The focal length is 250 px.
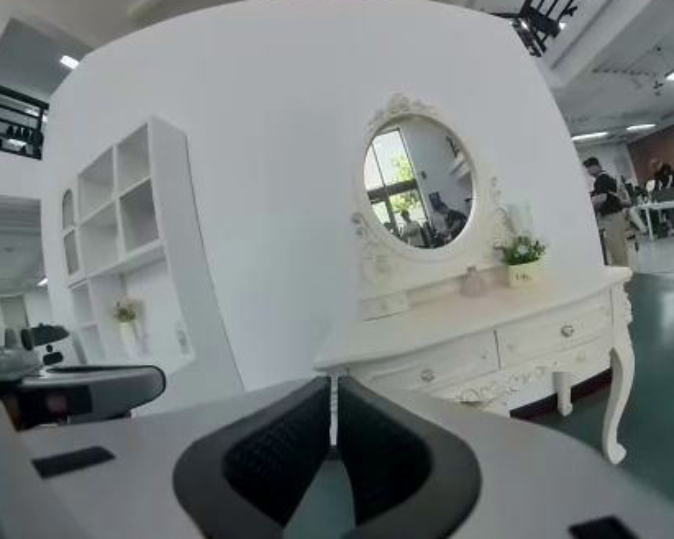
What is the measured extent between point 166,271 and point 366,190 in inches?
43.59

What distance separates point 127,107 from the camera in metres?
1.188

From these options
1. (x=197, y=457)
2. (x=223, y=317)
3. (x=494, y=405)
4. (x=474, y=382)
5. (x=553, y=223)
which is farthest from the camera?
(x=223, y=317)

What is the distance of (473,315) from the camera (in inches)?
24.89

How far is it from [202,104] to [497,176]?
4.921 ft

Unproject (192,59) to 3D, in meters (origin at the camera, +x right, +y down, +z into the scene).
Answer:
(-0.871, -1.251, 1.086)

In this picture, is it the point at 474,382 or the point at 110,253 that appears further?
the point at 110,253

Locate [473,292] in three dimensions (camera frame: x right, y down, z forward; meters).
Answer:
(0.459, 0.080, 0.776)

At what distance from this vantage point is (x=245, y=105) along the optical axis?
105.2 cm

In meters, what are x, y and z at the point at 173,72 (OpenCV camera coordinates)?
(-1.018, -1.206, 1.114)

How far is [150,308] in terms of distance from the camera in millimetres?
1227

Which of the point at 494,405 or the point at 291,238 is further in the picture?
the point at 291,238

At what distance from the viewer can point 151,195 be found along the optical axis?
3.334 feet

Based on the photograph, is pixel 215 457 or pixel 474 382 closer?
pixel 215 457

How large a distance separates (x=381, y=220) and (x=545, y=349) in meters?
0.711

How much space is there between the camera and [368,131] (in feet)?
3.036

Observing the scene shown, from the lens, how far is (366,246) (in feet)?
3.203

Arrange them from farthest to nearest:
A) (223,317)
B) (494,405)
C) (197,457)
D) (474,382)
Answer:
(223,317)
(494,405)
(474,382)
(197,457)

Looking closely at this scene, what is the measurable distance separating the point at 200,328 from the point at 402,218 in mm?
980

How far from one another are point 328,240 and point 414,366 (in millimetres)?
624

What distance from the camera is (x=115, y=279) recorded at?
120.0 cm

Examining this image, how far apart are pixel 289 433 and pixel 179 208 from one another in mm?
1243

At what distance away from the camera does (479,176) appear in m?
0.873
